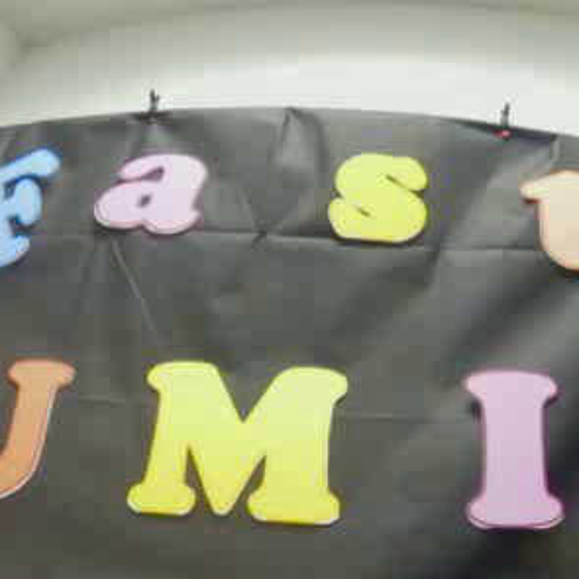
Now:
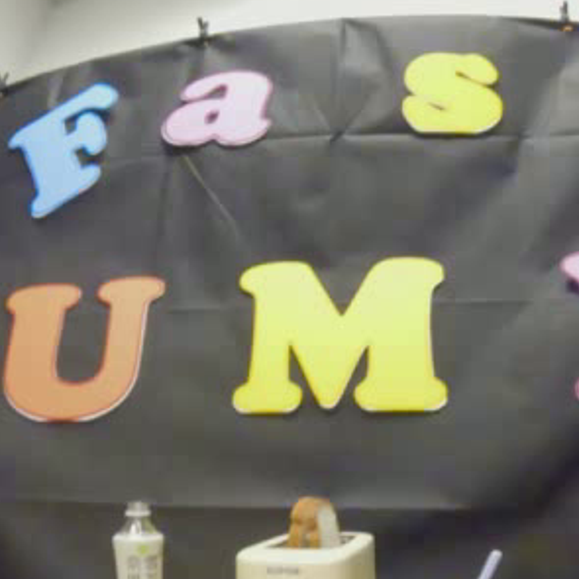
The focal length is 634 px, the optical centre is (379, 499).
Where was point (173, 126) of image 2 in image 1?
[106, 206]
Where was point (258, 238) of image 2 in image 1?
[170, 333]
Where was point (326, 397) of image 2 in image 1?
[220, 503]
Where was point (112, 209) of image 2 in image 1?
[35, 285]
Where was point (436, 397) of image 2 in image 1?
[328, 511]
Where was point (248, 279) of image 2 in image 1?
[155, 375]
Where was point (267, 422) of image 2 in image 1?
[160, 523]
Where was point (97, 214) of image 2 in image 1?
[19, 289]
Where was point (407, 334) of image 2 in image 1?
[304, 446]
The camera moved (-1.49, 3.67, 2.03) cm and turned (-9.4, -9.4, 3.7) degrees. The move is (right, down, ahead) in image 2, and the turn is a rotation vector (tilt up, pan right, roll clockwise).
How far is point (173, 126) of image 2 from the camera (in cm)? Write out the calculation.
Same point in image 1: (106, 206)
Lens distortion: too large to triangulate
Estimated depth ≈ 100.0 cm
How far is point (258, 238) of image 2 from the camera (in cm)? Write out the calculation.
Same point in image 1: (170, 333)
Lens distortion: too large to triangulate
Estimated depth ≈ 98.1 cm
